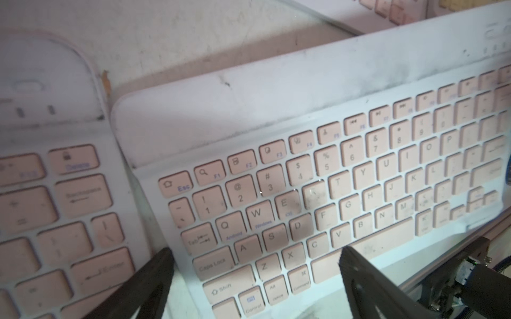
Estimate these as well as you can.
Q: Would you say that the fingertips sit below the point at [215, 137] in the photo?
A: Yes.
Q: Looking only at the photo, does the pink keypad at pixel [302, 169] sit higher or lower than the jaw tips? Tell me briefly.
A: In the photo, the pink keypad at pixel [302, 169] appears higher than the jaw tips.
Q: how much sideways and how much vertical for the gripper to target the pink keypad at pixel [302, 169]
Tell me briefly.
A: The offset is 1.0 inches right and 1.4 inches up.
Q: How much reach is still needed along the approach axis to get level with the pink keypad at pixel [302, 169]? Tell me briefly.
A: That'd be 1.0 inches.
